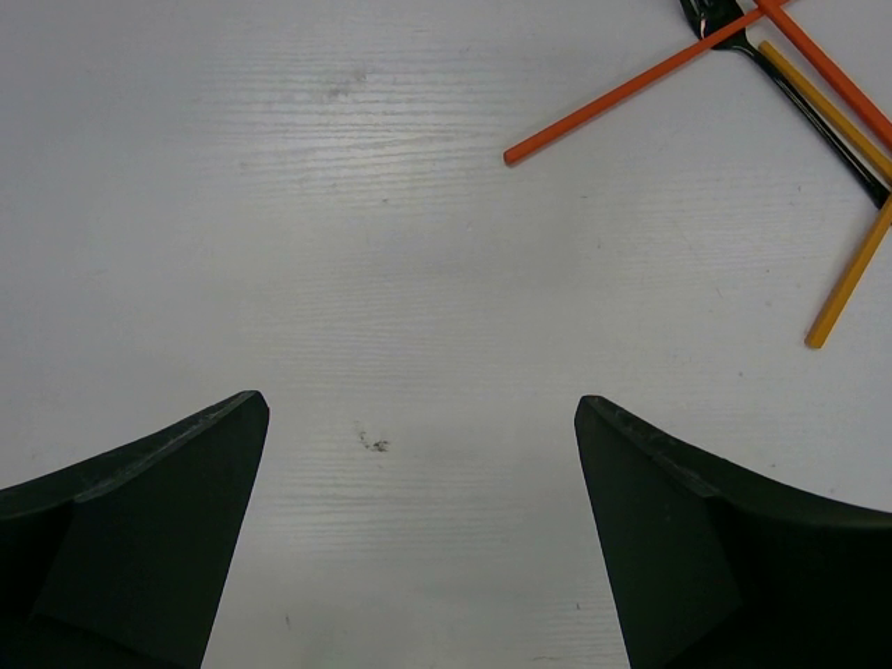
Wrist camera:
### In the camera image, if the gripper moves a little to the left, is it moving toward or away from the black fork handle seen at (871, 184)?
away from

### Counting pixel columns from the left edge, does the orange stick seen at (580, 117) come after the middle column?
yes

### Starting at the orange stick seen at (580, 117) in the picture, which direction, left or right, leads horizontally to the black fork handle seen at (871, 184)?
right

